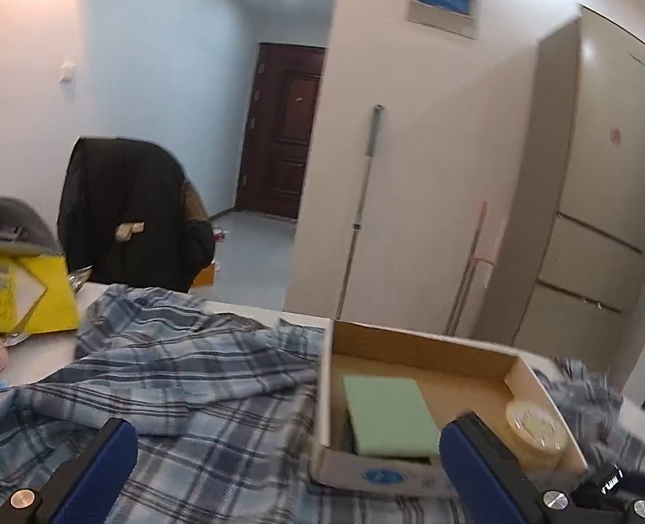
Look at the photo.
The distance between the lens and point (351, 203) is 1.6 m.
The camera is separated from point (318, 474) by 0.2 m.
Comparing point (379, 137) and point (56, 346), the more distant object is point (379, 137).
